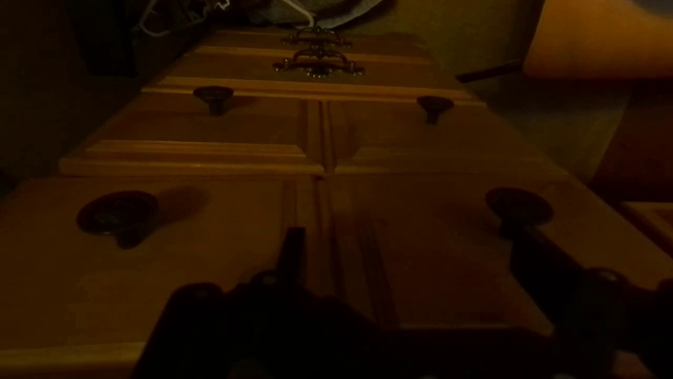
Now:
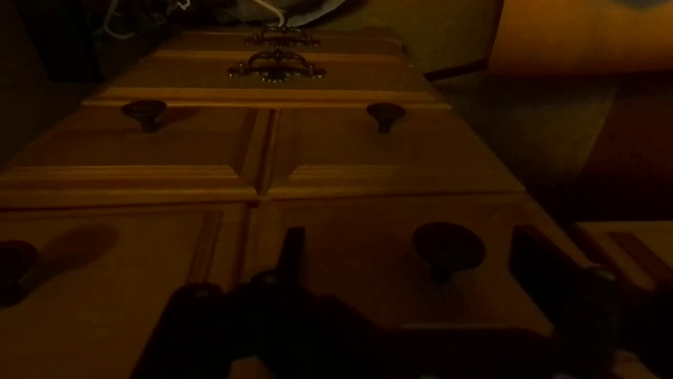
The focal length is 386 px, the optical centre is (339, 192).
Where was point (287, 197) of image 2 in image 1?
[355, 174]
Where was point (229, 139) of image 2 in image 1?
[290, 124]
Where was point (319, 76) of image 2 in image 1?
[360, 73]
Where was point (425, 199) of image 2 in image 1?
[482, 179]
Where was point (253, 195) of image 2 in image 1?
[322, 171]
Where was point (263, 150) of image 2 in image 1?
[324, 134]
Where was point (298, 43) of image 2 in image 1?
[332, 44]
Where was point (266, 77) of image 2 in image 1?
[310, 72]
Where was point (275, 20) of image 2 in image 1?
[305, 23]
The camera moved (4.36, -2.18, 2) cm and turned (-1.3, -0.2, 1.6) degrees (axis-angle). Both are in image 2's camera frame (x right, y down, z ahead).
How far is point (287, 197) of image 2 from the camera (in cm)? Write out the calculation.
Same point in image 1: (355, 174)
Lens distortion: small
With the camera's turn undone = (355, 174) rotated by (1.3, 0.2, -1.6) degrees = (356, 165)
Parallax in x = 356 - 287 = 69 px
Pixels from centre = 356 - 339 = 17 px
Depth = (focal length * move right - pixels from centre * move ahead) / parallax = (386 * 4.36 - 17 * 2) / 69 = (1682.96 - 34) / 69 = 1648.96 / 69 = 23.9 cm
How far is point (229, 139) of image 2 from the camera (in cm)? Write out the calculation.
Same point in image 1: (290, 124)
Lens distortion: small
With the camera's turn undone = (290, 124) rotated by (1.3, 0.2, -1.6) degrees = (289, 116)
Parallax in x = 289 - 229 = 60 px
Pixels from centre = 289 - 339 = -50 px
Depth = (focal length * move right - pixels from centre * move ahead) / parallax = (386 * 4.36 - (-50) * 2) / 60 = (1682.96 - (-100)) / 60 = 1782.96 / 60 = 29.7 cm
